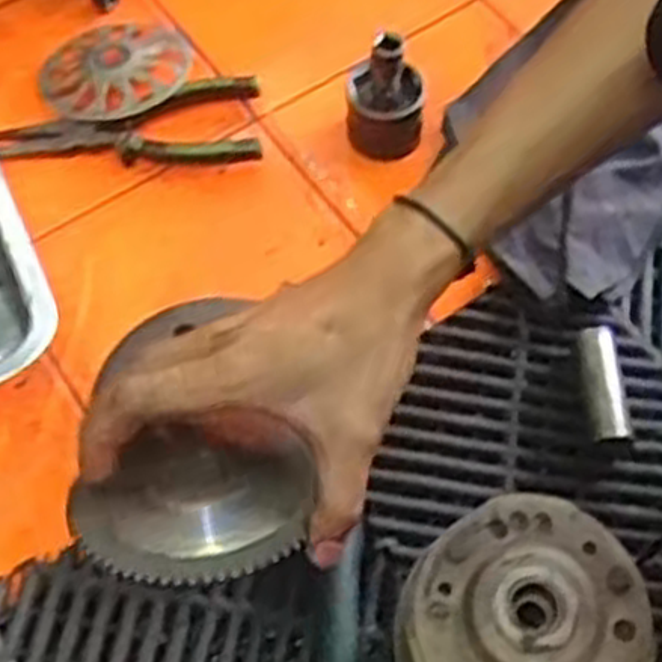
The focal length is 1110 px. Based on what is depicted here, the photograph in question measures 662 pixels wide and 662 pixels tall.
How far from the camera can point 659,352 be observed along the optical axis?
0.669 meters

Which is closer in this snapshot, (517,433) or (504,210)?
(504,210)

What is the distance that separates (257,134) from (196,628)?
314mm

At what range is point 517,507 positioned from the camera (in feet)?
1.817

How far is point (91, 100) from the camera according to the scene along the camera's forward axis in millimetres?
737

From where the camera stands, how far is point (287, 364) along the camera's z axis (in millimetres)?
467

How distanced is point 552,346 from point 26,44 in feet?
1.410

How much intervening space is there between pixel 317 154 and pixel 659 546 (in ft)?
1.065

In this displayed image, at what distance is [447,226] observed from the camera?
48.2cm

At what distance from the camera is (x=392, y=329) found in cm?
47.6

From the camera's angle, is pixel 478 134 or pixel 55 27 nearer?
pixel 478 134

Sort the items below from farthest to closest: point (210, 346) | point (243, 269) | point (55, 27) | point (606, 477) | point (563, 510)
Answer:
point (55, 27) → point (243, 269) → point (606, 477) → point (563, 510) → point (210, 346)

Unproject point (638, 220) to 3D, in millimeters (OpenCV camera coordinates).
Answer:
(196, -70, 693)

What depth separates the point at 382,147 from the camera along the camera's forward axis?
72.2 centimetres

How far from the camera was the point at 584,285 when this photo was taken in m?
0.667

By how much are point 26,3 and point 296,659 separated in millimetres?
486

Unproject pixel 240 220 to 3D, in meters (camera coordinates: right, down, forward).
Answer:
(-0.058, -0.071, 0.716)

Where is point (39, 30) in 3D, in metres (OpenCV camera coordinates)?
(-0.207, -0.213, 0.786)

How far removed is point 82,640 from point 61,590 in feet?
0.091

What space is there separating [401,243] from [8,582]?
284 mm

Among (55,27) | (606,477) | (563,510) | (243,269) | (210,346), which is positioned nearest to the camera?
(210,346)

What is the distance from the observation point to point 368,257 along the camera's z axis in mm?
494
